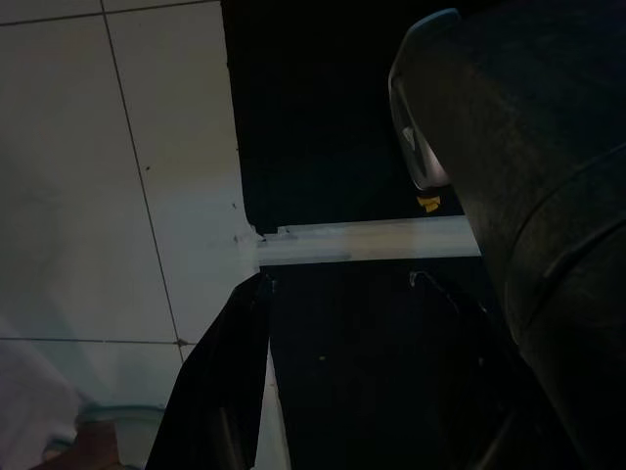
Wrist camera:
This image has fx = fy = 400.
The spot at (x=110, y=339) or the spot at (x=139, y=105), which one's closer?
spot at (x=139, y=105)
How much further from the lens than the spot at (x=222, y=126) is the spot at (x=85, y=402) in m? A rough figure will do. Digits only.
0.28
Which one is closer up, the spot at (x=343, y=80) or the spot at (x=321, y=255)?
spot at (x=343, y=80)
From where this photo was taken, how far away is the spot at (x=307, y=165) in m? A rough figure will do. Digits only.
0.64
